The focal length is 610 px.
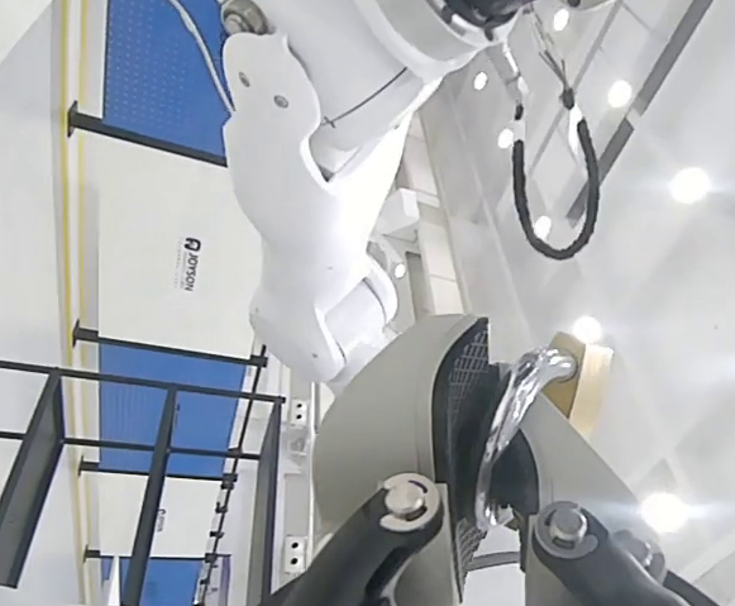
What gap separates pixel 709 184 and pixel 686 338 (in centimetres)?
181.7

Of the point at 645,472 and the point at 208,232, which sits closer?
the point at 208,232

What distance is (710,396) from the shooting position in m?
6.069

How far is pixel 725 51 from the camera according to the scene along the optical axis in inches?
257.24

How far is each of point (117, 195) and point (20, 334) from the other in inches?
38.85

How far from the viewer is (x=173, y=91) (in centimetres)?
331.2

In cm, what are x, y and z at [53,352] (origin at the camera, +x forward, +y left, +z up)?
(398.7, 184.6, -30.7)

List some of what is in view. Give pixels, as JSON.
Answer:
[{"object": "silver shackle", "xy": [512, 410]}]

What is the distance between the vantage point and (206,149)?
3508 millimetres

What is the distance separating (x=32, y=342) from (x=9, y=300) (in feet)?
1.681

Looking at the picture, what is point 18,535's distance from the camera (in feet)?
6.560

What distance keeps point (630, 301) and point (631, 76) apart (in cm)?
310.9

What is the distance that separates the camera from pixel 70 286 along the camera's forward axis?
4.182 metres

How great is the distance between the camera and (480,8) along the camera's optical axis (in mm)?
265

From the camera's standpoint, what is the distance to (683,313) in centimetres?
667.2

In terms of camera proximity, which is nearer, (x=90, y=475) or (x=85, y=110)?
(x=85, y=110)

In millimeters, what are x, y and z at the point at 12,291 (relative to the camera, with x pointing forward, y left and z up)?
(3126, 1612, 40)

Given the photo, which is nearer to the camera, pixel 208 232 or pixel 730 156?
pixel 208 232
